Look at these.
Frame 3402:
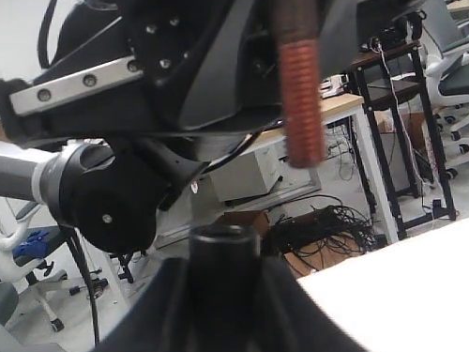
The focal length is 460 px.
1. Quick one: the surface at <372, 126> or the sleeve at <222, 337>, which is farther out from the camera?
the surface at <372, 126>
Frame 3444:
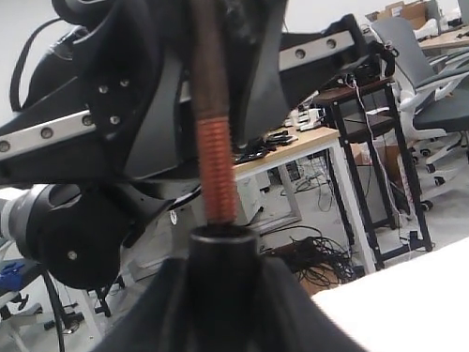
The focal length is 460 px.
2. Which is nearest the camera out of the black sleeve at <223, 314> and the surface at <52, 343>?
the black sleeve at <223, 314>
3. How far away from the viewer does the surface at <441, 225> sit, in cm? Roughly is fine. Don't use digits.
two hundred forty centimetres
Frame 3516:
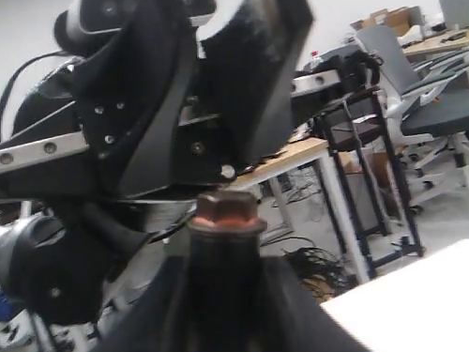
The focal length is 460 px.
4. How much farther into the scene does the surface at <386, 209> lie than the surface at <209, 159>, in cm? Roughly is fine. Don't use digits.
two hundred thirty-three centimetres
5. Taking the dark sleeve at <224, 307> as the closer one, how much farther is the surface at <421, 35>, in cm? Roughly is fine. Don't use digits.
three hundred ninety-six centimetres
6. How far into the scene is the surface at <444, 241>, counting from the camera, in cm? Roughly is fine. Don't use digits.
two hundred twenty-three centimetres
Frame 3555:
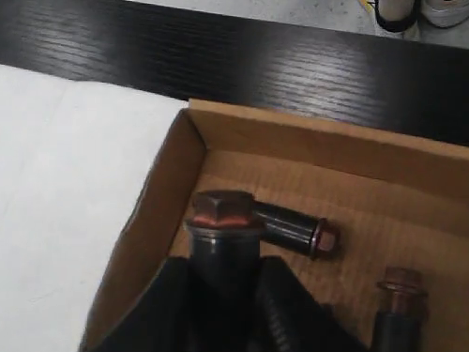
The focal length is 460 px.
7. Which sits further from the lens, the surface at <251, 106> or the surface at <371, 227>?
the surface at <251, 106>
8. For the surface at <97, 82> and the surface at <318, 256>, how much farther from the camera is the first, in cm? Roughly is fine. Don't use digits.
seven centimetres
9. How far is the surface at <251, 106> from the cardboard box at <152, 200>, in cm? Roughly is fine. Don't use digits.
eight centimetres
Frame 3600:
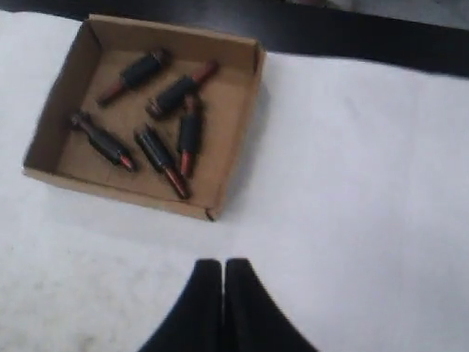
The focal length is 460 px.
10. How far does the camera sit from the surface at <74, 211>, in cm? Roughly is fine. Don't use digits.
thirty-nine centimetres
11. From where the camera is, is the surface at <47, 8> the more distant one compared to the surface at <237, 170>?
yes
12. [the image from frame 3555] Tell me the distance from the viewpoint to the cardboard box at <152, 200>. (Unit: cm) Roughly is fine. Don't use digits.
twenty-three centimetres
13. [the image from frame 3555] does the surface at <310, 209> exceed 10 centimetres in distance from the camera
yes
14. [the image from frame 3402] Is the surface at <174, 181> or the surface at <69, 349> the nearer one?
the surface at <174, 181>
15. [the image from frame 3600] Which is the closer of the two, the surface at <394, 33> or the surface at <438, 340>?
the surface at <438, 340>
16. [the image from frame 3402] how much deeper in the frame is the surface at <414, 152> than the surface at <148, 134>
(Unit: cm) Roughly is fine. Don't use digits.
two hundred twenty-eight centimetres
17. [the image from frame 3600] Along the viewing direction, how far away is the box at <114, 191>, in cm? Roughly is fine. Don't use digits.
thirty-five centimetres
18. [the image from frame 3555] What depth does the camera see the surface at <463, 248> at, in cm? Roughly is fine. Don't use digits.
twenty-one centimetres
